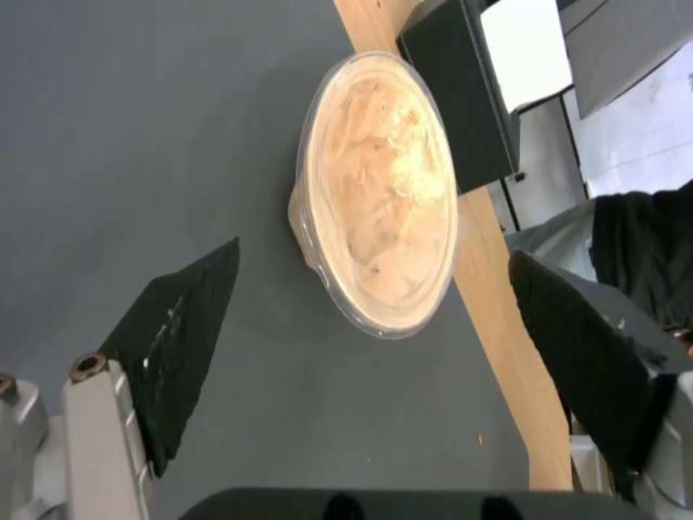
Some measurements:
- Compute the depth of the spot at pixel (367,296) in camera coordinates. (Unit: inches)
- Roughly 8.2 in.
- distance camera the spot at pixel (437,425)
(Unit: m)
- About 0.374 m from the camera.
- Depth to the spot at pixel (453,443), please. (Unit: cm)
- Roughly 39.5 cm.
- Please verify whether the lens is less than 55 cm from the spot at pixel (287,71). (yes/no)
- Yes
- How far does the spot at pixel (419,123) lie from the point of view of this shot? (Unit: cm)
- Somewhere near 31.6 cm.
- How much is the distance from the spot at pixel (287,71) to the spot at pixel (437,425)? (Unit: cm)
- They're about 30.0 cm apart.
